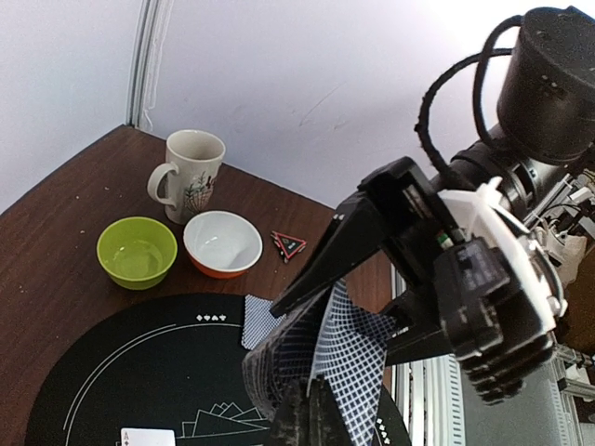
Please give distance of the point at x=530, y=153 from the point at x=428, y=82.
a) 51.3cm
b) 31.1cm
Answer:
a
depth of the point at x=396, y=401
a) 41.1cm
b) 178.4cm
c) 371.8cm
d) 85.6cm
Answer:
a
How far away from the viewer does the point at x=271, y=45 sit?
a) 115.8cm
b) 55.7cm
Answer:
b
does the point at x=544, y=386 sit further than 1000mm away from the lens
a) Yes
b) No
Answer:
b
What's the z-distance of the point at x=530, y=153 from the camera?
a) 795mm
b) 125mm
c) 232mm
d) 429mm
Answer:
b
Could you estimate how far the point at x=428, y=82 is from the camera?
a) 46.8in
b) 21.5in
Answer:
b
